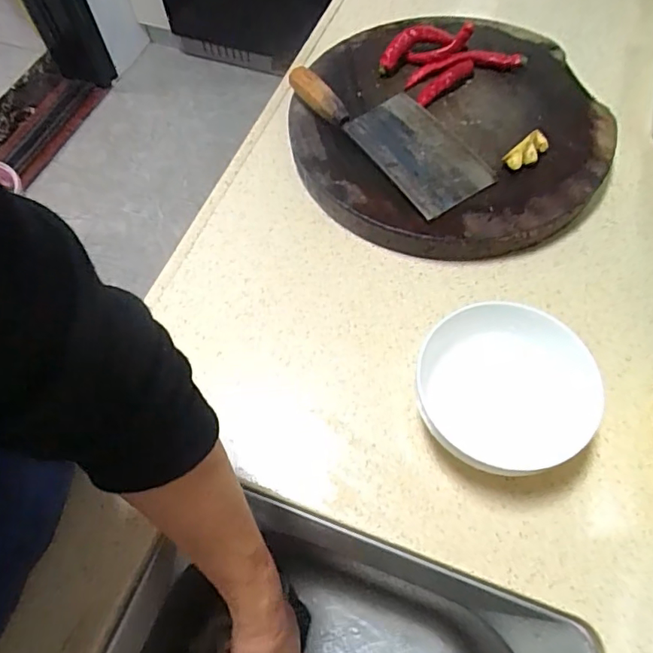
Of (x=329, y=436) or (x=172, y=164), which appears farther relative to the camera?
(x=172, y=164)

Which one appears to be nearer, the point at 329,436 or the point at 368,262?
the point at 329,436

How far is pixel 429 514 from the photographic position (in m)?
0.453

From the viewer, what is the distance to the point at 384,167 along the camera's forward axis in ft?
1.898

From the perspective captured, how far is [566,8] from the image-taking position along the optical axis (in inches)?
31.94

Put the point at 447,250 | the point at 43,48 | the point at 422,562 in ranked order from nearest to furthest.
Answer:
the point at 422,562 → the point at 447,250 → the point at 43,48

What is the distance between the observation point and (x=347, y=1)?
0.845 metres

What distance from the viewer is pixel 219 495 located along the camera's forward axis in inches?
13.06

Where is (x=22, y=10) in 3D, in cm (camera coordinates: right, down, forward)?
(-114.4, -118.9, 196.8)

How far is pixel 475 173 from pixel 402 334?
0.201 m

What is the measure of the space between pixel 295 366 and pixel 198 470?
223mm

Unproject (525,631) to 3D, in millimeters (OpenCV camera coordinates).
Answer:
(168, 257, 441)

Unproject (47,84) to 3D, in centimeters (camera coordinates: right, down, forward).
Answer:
(-117.1, -101.6, 219.8)

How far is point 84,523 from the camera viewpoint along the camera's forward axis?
46.1 centimetres

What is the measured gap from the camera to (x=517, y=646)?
1.457ft

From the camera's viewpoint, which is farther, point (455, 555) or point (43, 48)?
point (43, 48)

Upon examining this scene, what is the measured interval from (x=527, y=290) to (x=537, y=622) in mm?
315

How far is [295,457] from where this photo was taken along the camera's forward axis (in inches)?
19.00

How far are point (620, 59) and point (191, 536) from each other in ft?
2.685

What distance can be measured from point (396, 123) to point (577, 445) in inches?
16.00

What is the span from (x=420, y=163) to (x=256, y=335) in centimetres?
26.4

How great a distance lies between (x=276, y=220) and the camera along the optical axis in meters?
0.615

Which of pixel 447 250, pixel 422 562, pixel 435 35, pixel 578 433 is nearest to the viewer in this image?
pixel 578 433
